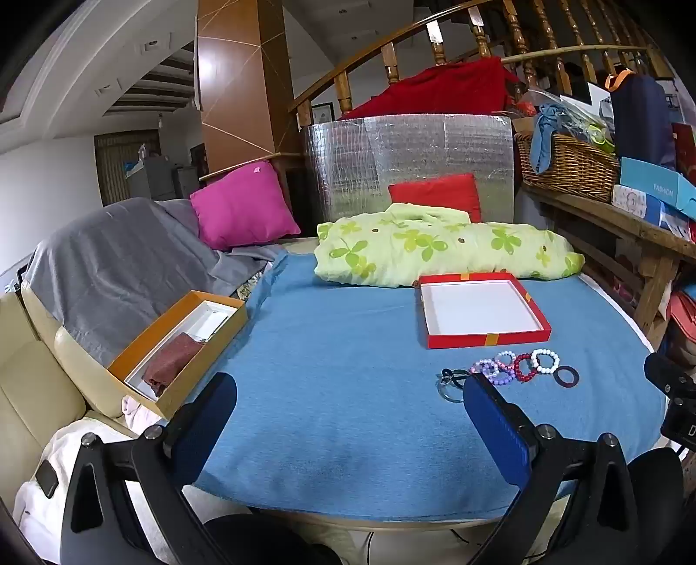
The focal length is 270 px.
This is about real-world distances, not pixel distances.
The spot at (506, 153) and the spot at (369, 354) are 112.8 centimetres apart.
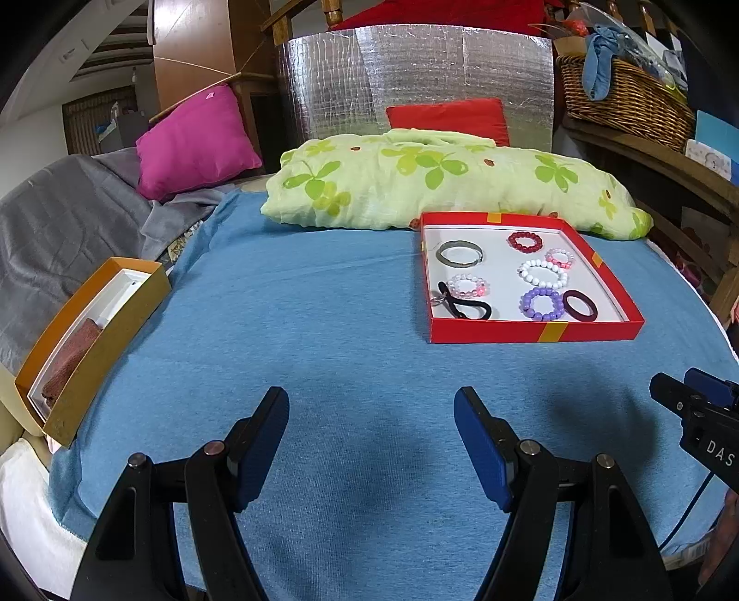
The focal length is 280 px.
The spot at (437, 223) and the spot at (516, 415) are 33.9 centimetres apart.
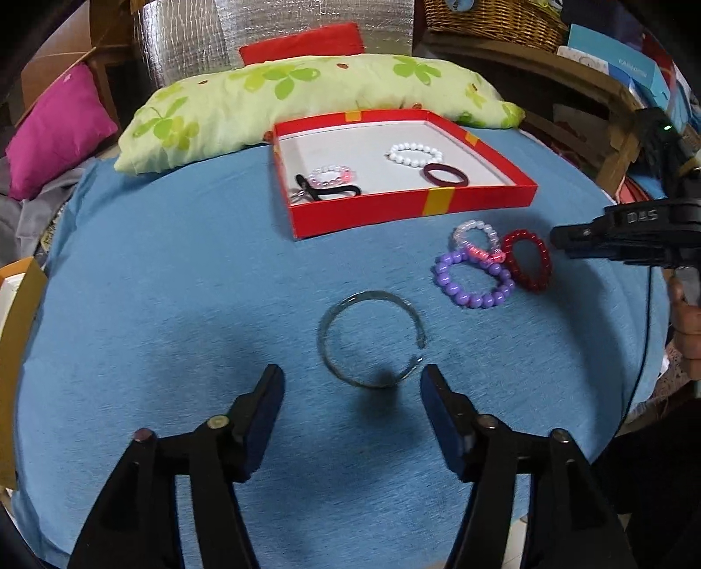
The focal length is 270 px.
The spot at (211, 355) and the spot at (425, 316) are 14.1 centimetres apart.
